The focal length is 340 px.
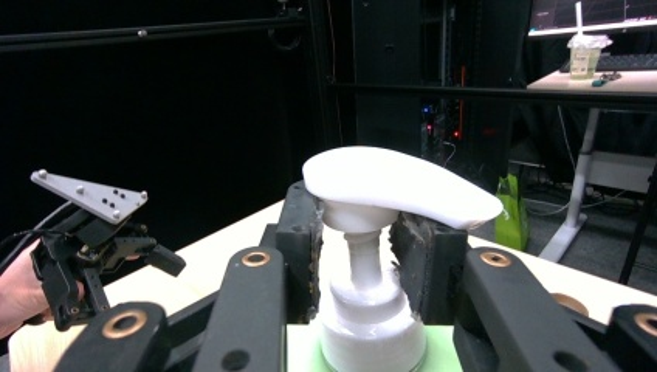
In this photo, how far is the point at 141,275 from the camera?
570 mm

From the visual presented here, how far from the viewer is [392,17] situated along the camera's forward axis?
1520 mm

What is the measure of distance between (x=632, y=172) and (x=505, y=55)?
702 millimetres

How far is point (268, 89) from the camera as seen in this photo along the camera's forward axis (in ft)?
5.149

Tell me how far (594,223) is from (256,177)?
163.9 cm

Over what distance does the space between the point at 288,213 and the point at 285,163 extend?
5.569ft

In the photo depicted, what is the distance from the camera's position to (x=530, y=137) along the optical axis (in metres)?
1.907

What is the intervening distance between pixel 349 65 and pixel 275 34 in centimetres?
36.0

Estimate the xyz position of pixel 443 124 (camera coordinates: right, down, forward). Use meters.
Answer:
(0.711, -0.373, 2.060)

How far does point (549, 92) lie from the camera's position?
94.8cm

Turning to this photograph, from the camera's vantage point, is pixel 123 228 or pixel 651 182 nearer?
pixel 123 228

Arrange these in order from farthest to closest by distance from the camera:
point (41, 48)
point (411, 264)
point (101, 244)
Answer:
point (41, 48) > point (101, 244) > point (411, 264)

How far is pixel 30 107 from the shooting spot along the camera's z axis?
0.963 m

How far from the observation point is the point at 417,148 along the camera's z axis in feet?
5.517

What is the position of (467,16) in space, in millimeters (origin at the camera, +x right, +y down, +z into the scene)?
(786, -956, 1887)

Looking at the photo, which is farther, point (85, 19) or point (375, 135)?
point (375, 135)

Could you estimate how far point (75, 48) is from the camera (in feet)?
3.273
